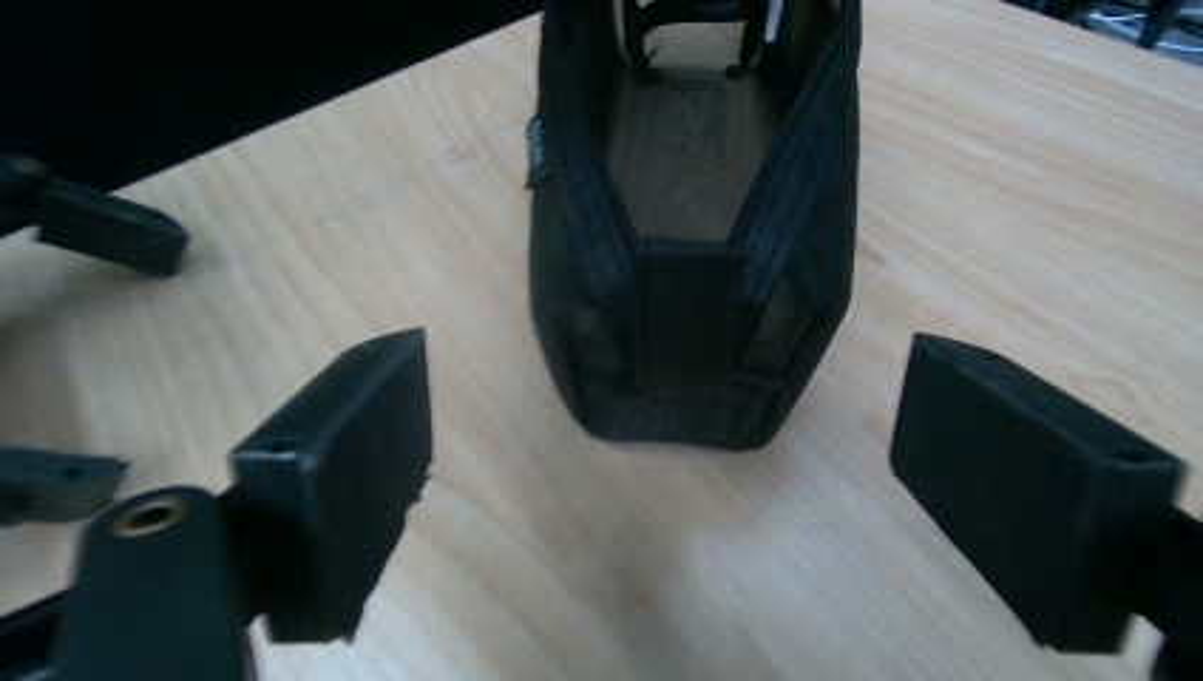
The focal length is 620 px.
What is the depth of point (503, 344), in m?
0.198
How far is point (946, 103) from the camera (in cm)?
26.6
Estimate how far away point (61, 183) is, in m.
0.201
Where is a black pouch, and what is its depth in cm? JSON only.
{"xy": [696, 154], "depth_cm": 25.1}
